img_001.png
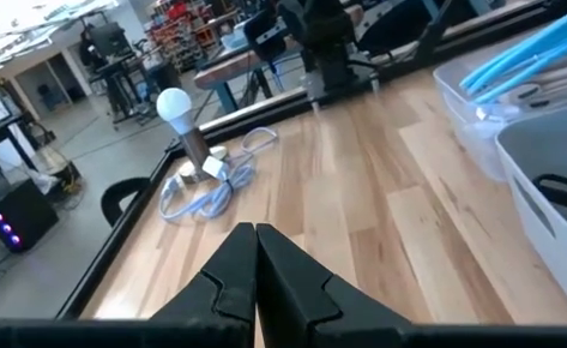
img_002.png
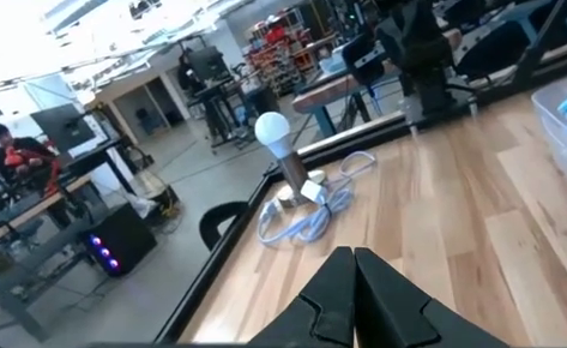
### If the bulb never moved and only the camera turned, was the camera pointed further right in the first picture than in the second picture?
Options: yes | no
yes

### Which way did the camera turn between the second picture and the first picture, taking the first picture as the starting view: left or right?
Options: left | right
left

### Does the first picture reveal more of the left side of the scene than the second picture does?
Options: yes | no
no

